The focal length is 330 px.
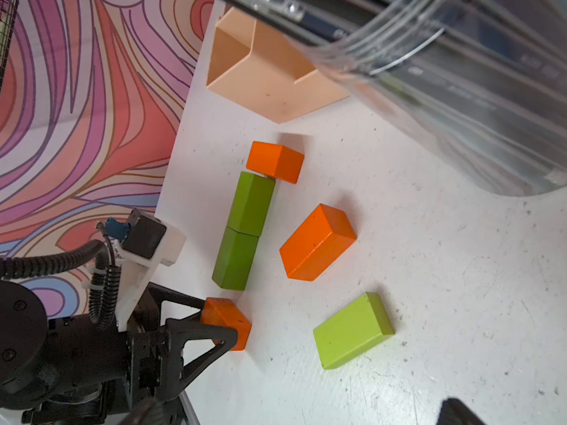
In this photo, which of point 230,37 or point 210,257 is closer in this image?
point 230,37

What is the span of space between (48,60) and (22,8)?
7.3 cm

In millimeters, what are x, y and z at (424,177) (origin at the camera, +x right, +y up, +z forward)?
(100, 22, 226)

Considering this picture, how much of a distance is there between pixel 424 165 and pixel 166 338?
9.74 inches

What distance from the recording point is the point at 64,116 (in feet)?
2.050

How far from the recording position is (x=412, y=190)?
0.231 m

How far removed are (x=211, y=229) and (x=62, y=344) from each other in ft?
0.761

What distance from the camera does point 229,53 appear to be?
0.345 m

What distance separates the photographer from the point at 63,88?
616 mm

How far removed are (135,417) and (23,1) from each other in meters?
0.708

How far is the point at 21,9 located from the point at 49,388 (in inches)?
22.68

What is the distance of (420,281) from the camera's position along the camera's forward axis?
21.1cm

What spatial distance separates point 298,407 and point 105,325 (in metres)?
0.174

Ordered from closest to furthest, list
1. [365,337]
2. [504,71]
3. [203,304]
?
[504,71] < [365,337] < [203,304]

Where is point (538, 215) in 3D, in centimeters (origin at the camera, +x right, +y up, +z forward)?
(13.7, -0.2, 16.7)

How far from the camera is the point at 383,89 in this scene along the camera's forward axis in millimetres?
107

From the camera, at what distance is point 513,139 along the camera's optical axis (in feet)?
0.420

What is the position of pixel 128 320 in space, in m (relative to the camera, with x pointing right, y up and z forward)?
(-0.131, -0.087, 0.286)

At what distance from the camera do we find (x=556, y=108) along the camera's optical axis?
12.1 centimetres

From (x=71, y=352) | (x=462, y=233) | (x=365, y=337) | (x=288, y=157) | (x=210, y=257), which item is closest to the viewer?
(x=462, y=233)

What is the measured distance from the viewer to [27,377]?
229 mm

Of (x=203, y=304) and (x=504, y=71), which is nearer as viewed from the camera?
(x=504, y=71)

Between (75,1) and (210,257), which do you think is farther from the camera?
(75,1)
